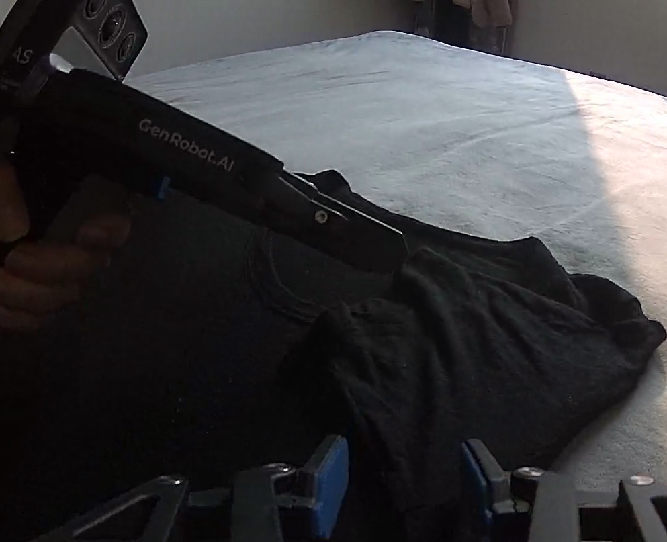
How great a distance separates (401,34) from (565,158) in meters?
1.347

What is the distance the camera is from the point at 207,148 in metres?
0.152

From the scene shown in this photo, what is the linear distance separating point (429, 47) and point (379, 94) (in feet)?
2.561

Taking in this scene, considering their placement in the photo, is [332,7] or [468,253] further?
[332,7]

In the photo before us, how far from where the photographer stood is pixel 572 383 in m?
0.199

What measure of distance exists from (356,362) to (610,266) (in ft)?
0.640

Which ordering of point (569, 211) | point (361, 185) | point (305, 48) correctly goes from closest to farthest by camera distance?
1. point (569, 211)
2. point (361, 185)
3. point (305, 48)

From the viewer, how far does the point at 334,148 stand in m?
0.529

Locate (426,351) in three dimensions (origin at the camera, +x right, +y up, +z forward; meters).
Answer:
(0.043, -0.038, 0.229)

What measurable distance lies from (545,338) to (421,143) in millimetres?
354

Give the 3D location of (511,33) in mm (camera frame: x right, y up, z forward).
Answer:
(866, 1252, 2258)

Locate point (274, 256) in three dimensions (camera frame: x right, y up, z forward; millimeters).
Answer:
(-37, 10, 311)

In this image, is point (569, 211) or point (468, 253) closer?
point (468, 253)

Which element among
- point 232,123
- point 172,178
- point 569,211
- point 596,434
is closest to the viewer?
point 172,178

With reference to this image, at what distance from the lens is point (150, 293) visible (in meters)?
0.289

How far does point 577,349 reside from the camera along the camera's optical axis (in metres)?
0.219

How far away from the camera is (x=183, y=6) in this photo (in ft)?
5.593

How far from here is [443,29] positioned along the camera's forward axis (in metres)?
2.350

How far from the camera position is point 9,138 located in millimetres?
165

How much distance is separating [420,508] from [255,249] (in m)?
0.207

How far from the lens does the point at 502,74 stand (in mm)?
1031

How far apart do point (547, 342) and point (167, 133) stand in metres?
0.190

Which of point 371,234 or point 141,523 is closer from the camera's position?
point 141,523
